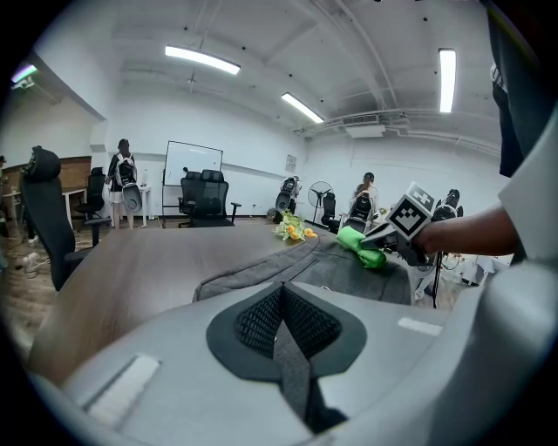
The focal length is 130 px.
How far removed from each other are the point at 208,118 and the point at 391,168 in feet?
14.85

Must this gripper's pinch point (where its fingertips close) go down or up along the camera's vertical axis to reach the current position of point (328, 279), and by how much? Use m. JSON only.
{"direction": "down", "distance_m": 0.088}

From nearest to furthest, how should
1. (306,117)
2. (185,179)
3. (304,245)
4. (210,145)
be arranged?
(304,245) < (185,179) < (210,145) < (306,117)

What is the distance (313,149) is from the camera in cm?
421.6

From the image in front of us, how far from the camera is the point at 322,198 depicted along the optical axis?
3.63m

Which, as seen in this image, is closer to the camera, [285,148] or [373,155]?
[373,155]

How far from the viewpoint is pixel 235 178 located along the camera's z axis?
3.29 m

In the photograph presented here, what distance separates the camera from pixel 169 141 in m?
1.90

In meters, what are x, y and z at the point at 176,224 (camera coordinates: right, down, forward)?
(-2.173, 0.101, 2.356)

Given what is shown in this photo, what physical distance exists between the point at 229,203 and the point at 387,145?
4.40 meters

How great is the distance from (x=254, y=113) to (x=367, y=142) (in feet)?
10.44

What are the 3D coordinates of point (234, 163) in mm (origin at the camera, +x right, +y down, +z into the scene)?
(-1149, -1441, 3123)

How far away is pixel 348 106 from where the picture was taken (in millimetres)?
2402

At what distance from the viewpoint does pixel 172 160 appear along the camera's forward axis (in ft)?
6.71

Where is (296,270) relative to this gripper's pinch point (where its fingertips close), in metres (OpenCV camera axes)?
(0.033, 0.070, 0.194)

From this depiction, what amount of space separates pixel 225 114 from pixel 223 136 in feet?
1.87

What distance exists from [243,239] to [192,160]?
2.74 meters

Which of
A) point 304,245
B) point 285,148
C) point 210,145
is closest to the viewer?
point 304,245

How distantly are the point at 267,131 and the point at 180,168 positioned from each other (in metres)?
2.51

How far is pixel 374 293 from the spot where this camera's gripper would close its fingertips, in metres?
0.24

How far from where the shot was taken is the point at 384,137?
256.1 centimetres

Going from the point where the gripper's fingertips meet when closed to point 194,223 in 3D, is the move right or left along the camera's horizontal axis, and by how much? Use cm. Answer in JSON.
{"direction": "left", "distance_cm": 106.5}

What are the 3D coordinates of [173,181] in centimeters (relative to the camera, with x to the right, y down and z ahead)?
(-212.8, -76.4, 217.5)

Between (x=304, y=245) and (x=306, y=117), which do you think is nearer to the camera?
(x=304, y=245)

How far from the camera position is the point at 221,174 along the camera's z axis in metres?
1.79

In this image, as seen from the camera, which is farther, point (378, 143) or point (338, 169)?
point (338, 169)

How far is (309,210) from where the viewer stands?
14.347 feet
